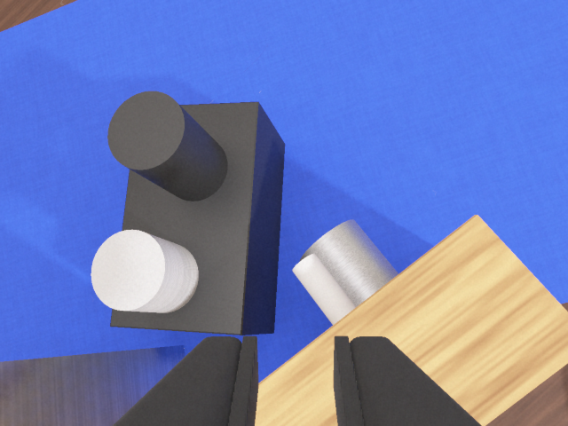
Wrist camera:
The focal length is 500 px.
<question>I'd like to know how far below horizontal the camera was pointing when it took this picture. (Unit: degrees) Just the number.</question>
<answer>72</answer>
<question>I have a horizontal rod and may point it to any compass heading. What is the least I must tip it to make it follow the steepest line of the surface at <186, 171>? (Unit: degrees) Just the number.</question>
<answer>90</answer>
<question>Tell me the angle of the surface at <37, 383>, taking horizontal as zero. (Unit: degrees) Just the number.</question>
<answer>90</answer>
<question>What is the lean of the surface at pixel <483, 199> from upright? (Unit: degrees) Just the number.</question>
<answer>90</answer>
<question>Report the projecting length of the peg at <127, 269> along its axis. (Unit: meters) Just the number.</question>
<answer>0.03</answer>
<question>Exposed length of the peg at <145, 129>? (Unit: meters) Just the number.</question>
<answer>0.04</answer>
